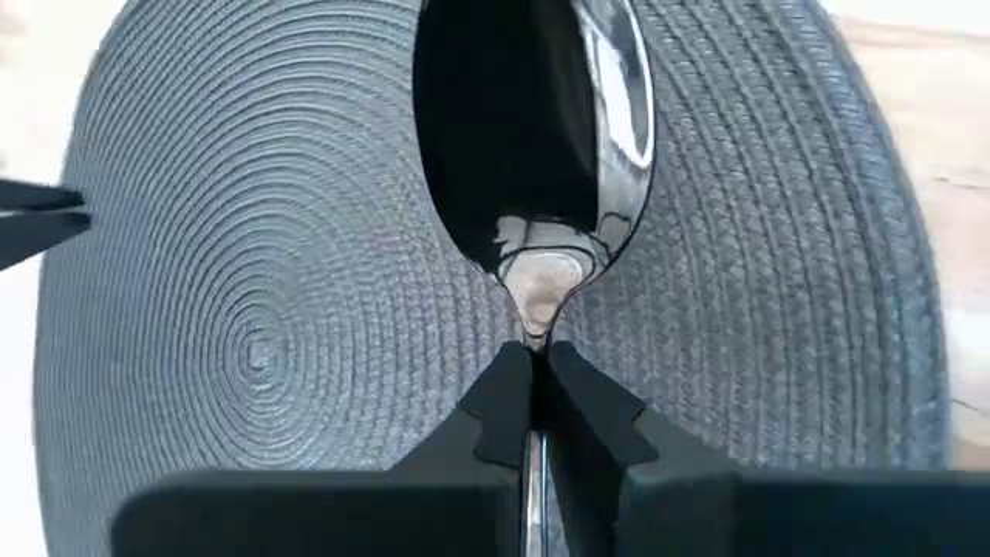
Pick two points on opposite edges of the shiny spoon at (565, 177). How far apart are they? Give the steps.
Real span ≈ 4.3 cm
Opposite edges: (426, 177), (650, 177)
Span in pixels = 650 - 426 = 224 px
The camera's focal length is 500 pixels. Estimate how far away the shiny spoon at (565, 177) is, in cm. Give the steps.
Distance = focal length · real span / span in pixels = 500 · 4.3 / 224 = 9.6 cm
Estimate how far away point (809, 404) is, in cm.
10.5
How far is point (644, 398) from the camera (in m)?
0.122
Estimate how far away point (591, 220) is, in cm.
9.4
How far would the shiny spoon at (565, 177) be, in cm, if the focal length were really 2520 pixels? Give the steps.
Distance = focal length · real span / span in pixels = 2520 · 4.3 / 224 = 48.4 cm
